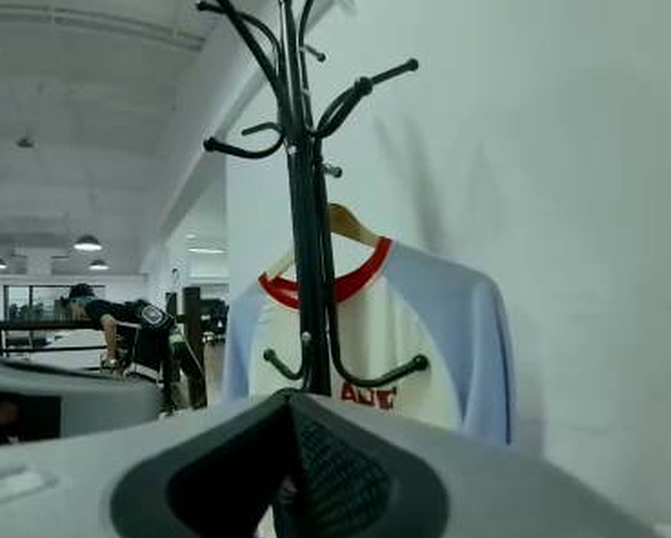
Input: depth from camera for the rack at <306, 211>
Output: Maybe 0.36 meters.
Input: Where along the depth axis is the point at <268, 151>, counting from the camera?
Output: It's roughly 0.37 meters from the lens.
Input: What depth does the camera see the point at <80, 151> at?
Output: Estimated at 2.85 meters.
Input: How far into the scene is the point at <50, 189>, counting from the camera?
Output: It's roughly 3.23 meters from the lens.
Input: What depth would a depth sensor at the camera report for the point at <157, 126>?
Output: Estimated at 3.00 meters.
